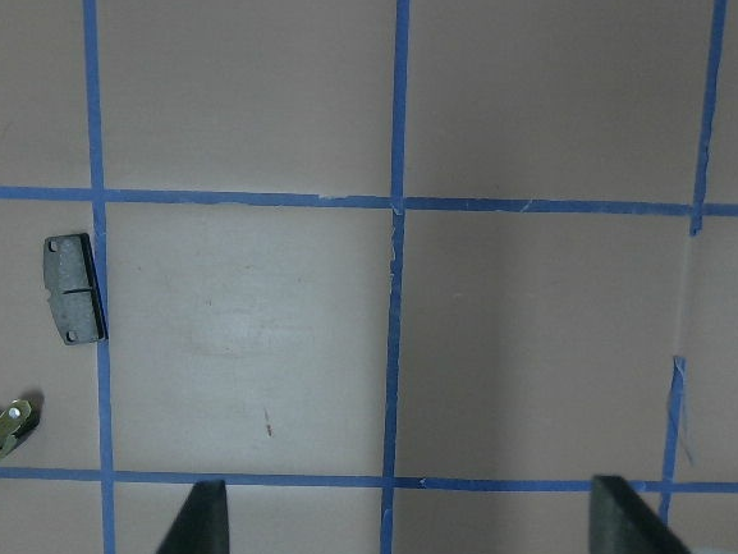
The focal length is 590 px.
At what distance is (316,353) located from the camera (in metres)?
0.493

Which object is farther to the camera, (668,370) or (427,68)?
(668,370)

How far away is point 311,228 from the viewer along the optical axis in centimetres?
47.7

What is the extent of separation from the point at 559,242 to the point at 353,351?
7.48 inches

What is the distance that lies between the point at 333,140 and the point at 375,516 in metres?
0.321

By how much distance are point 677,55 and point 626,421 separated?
0.299 meters

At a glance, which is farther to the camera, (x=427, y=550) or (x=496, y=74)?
(x=427, y=550)

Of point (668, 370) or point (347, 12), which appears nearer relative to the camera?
point (347, 12)

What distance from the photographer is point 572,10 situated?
0.458m

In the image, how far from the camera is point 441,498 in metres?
0.514

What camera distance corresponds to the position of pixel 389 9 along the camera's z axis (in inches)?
17.86

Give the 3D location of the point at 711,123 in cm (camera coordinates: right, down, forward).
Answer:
(27.1, -12.2, 47.3)

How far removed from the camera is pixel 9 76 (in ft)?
1.487

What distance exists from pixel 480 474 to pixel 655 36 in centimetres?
38.1

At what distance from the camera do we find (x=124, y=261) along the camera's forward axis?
0.477 m

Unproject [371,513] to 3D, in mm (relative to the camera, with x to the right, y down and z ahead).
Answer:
(2, 205, 515)

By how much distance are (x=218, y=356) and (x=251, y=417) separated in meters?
0.060

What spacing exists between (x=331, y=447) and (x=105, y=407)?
19.3 cm

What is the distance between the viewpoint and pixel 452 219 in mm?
479

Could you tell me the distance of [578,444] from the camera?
0.511 meters

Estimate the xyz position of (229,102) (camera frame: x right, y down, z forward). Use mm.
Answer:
(-109, -136, 461)
